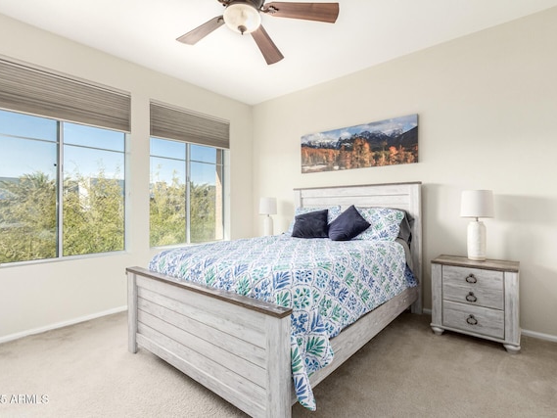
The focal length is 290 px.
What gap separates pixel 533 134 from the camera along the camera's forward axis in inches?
99.3

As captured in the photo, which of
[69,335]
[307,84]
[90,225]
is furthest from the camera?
[307,84]

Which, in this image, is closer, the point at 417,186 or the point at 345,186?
the point at 417,186

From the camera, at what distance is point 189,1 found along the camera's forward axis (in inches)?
96.7

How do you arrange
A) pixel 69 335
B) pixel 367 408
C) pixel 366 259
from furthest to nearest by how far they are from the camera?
pixel 69 335 → pixel 366 259 → pixel 367 408

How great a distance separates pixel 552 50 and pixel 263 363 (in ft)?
11.2

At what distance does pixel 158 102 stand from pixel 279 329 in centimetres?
347

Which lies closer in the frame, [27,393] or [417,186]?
[27,393]

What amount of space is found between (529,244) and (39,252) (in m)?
4.66

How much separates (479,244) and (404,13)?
84.3 inches

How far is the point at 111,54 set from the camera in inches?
132

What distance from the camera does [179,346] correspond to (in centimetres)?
198

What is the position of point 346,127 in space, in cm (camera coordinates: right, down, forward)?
(88, -105, 377)

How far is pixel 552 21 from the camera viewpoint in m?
2.44

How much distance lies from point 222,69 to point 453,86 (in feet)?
8.65

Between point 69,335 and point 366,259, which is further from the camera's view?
point 69,335

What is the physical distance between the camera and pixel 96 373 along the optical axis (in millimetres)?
2115

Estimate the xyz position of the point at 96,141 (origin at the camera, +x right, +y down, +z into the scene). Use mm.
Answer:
(-2060, -768, 3446)

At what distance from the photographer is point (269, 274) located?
1593 mm

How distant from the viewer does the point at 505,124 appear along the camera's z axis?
2654 millimetres

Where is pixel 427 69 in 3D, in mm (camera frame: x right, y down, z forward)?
(1626, -1526, 3124)

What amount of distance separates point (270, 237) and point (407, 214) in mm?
1541

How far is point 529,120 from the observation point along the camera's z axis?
2542mm
